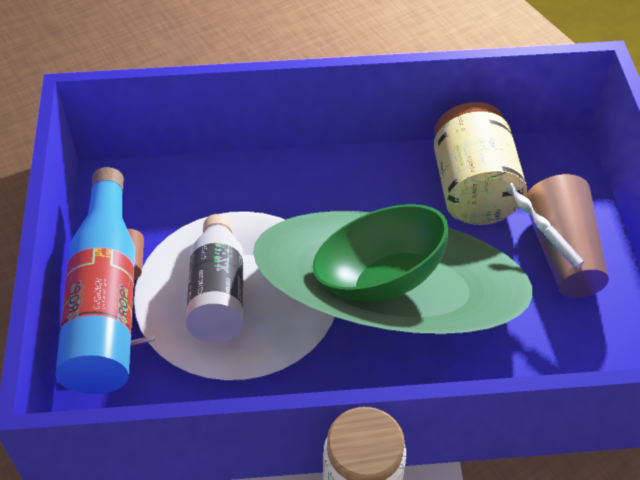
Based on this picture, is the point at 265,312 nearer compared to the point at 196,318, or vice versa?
the point at 196,318

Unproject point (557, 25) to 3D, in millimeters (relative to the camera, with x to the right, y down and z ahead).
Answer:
(539, -487, 2185)

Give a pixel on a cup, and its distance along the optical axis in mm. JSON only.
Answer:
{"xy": [575, 228], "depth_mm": 924}

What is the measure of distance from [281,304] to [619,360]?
32.5 centimetres

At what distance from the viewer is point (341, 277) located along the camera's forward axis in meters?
0.88

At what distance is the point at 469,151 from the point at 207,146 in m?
0.29

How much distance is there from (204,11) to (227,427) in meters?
0.65

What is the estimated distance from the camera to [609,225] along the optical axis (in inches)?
39.53

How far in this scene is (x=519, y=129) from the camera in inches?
42.56

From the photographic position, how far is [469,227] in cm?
100.3

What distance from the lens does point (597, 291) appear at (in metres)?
0.93

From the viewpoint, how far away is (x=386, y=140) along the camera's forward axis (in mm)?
1077

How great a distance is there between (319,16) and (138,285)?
1.543ft

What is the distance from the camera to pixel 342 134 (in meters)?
1.06

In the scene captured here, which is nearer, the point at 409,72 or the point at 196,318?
the point at 196,318

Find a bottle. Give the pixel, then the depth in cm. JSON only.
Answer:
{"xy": [215, 283], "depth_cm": 87.0}

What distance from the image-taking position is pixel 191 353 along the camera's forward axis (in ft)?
2.93

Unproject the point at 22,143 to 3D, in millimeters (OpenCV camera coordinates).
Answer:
(-335, -109, 1084)

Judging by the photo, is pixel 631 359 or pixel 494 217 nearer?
pixel 631 359
